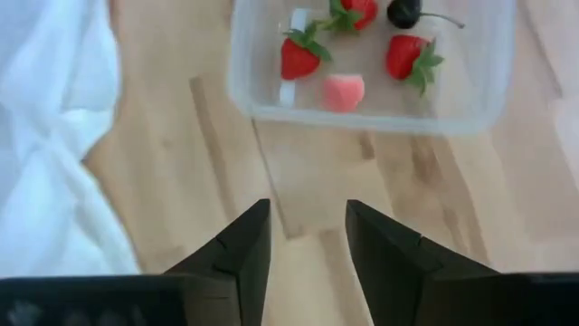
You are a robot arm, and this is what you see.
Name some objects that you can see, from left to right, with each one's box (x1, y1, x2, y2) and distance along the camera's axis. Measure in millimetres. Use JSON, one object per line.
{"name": "white cloth", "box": [0, 0, 138, 277], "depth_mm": 261}
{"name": "clear plastic container", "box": [228, 0, 516, 134], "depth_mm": 229}
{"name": "red strawberry", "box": [281, 22, 331, 80], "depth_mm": 217}
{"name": "pink foam piece", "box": [323, 74, 365, 113], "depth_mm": 218}
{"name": "red strawberry", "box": [385, 35, 444, 95], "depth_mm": 218}

